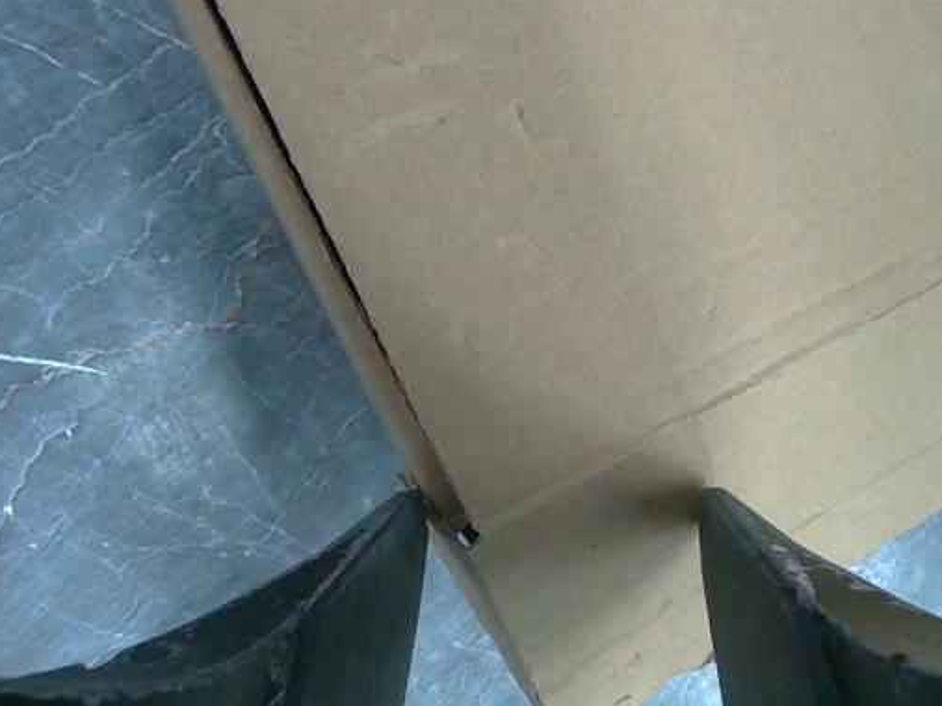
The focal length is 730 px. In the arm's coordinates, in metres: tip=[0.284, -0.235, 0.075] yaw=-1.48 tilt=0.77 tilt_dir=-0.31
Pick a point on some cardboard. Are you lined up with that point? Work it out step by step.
Cardboard: at (783, 235)
Going straight down, the gripper lands at: (553, 502)
Gap right in the picture: about 0.048 m
Gap up in the picture: about 0.054 m
Picture right, in the arm's axes = (cos(yaw), sin(yaw)) = (cos(-1.48), sin(-1.48)) = (0.091, -0.996)
Picture up, in the arm's axes = (-sin(yaw), cos(yaw)) = (0.996, 0.091)
Move = gap right * picture right + gap up * picture up = 0.048 * (0.091, -0.996) + 0.054 * (0.996, 0.091) = (0.058, -0.043) m
Goal = tip + move = (0.284, -0.235) + (0.058, -0.043) = (0.342, -0.278) m
Distance to move = sqrt(0.058^2 + (-0.043)^2) = 0.072 m
Lined up (within 0.02 m)? 0.072 >= 0.02, so no
